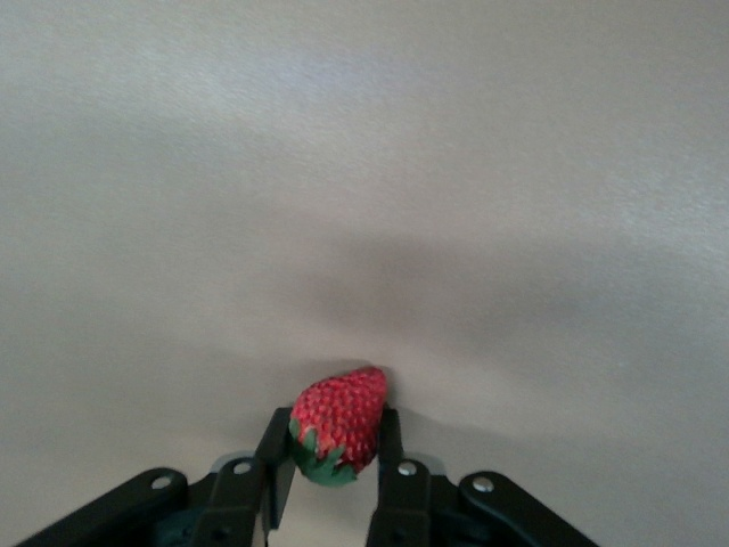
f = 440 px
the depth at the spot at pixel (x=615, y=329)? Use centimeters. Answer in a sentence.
Measured from the camera, the spot at pixel (x=615, y=329) is 14.4 centimeters away.
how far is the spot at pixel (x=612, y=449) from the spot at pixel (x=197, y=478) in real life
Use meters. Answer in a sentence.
The real-world distance between the spot at pixel (x=197, y=478) and the spot at pixel (x=612, y=449) is approximately 0.155 meters.
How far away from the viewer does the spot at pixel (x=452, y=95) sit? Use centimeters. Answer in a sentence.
The spot at pixel (x=452, y=95) appears at a camera distance of 13.6 centimeters.
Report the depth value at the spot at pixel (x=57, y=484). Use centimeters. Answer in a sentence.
The range from the camera to the spot at pixel (x=57, y=484) is 18.0 centimeters.
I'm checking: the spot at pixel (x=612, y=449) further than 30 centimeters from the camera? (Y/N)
N
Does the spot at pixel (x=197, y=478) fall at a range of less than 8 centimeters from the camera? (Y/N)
N
